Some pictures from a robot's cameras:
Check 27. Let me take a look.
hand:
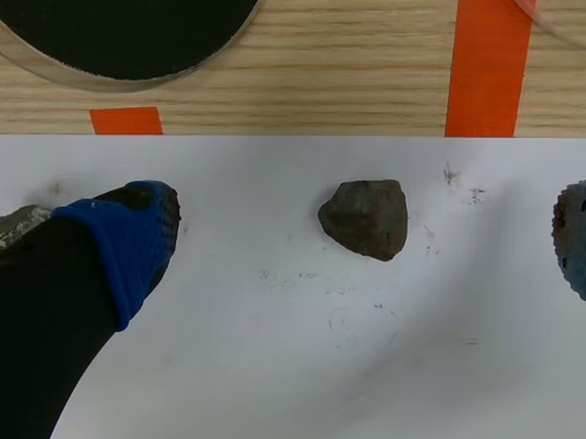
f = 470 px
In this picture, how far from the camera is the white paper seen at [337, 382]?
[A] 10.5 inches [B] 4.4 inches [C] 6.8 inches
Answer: [C] 6.8 inches
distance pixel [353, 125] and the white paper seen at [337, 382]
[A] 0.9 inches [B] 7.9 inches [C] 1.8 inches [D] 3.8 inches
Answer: [D] 3.8 inches
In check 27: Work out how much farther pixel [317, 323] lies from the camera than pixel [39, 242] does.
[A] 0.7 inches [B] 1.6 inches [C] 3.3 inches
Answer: [C] 3.3 inches
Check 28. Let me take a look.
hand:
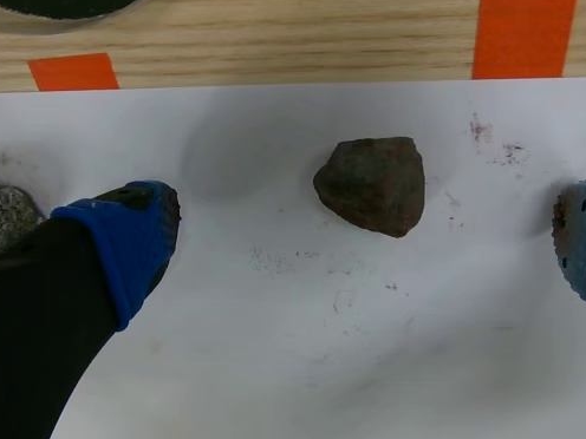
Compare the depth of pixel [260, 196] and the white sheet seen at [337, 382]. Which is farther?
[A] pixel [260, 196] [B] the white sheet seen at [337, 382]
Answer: [B] the white sheet seen at [337, 382]
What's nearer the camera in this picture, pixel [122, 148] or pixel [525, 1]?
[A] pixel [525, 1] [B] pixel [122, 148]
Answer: [A] pixel [525, 1]
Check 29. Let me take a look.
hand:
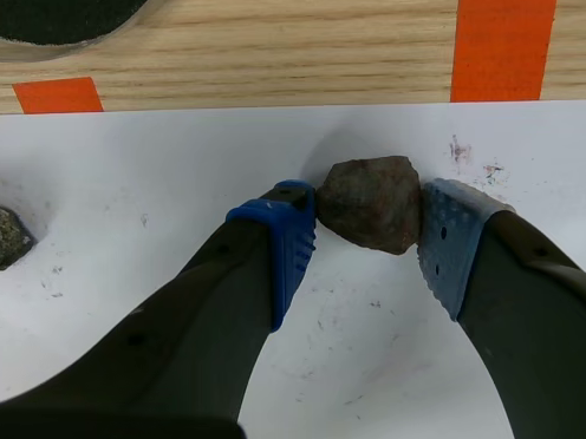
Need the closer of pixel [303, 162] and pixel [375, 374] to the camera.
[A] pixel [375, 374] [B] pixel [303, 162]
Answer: [B] pixel [303, 162]
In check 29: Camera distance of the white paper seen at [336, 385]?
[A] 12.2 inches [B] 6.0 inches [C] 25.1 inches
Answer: [B] 6.0 inches
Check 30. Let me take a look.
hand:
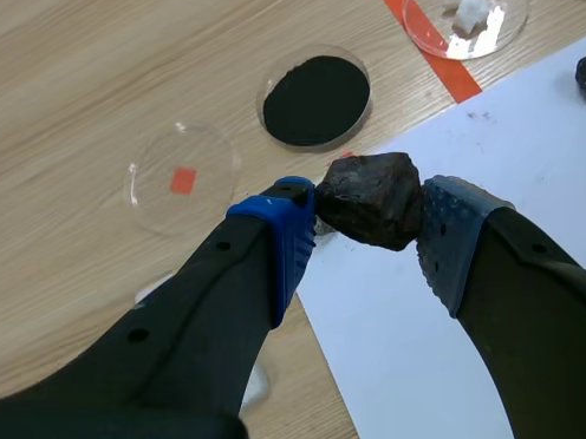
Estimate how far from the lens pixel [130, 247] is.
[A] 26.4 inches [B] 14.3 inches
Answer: [B] 14.3 inches
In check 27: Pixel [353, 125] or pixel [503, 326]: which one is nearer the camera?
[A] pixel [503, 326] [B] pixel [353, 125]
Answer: [B] pixel [353, 125]
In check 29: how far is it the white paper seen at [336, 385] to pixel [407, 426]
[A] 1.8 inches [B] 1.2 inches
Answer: [B] 1.2 inches
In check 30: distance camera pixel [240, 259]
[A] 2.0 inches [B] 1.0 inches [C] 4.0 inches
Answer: [C] 4.0 inches
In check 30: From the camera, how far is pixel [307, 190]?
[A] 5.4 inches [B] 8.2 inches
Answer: [A] 5.4 inches
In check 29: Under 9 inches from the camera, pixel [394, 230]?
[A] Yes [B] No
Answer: [A] Yes
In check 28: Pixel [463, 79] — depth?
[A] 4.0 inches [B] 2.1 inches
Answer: [A] 4.0 inches
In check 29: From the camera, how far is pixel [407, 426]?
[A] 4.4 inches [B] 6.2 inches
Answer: [B] 6.2 inches
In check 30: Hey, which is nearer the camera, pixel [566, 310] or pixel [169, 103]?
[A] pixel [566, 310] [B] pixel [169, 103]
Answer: [A] pixel [566, 310]
